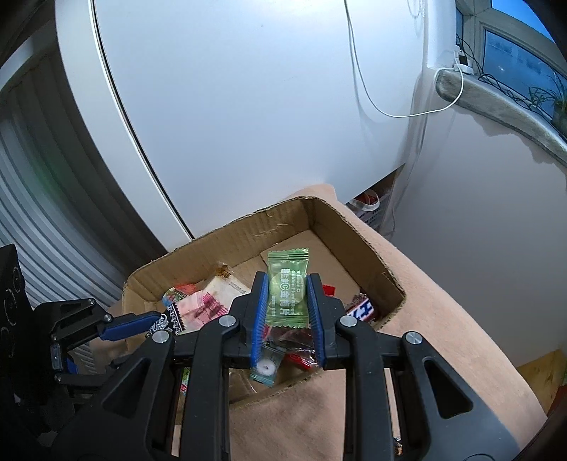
Which is closer to where the photo was taken from, pixel 314,50 or pixel 364,338? Tell me briefly.
=> Going with pixel 364,338.
Pixel 453,210: less than 1000 mm from camera? (yes/no)
=> Yes.
Can you tell how far pixel 112,221 is from the camera? Measure in millimetres. Tell me briefly.
=> Its depth is about 313 mm.
Compared with pixel 285,143, is pixel 120,120 farther from the camera? (yes/no)
=> No.
From this vantage point, how far off is pixel 388,142? Measure in millimetres. Tell me briefly.
=> 470 mm.
